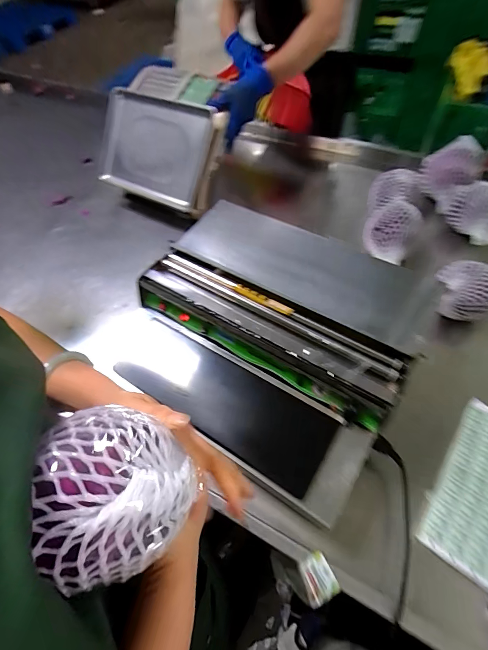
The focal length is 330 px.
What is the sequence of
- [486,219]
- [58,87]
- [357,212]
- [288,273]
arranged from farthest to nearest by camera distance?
[58,87], [357,212], [486,219], [288,273]

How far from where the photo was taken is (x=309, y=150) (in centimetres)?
106.6

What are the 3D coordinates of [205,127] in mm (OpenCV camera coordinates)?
(-91, -469, 788)

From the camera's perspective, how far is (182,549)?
9.79 inches

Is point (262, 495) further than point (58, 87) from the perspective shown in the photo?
No

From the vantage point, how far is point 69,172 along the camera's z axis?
1081 mm

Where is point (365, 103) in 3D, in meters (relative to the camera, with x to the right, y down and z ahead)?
(0.621, -1.131, 1.694)

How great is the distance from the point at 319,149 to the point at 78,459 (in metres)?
1.120

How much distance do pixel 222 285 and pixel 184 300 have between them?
0.076 meters

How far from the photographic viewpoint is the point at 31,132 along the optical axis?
120.9 centimetres

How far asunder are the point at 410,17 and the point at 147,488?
2121mm

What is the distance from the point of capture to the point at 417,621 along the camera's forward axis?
0.431 m

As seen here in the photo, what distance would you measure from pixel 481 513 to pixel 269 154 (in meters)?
1.092

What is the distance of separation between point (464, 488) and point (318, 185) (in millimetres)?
842

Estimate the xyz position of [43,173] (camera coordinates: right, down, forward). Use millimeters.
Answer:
(-664, -503, 1105)

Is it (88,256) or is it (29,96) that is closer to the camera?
(88,256)

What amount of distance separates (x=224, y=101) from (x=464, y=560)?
3.307 ft

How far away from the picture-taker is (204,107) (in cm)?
75.3

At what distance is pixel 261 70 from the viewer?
72.2cm

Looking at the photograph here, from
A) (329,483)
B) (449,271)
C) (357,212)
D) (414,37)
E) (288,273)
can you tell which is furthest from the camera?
(414,37)

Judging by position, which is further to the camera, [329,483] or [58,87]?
[58,87]

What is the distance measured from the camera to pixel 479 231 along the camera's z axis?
30.18 inches

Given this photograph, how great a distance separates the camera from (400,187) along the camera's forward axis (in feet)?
2.529
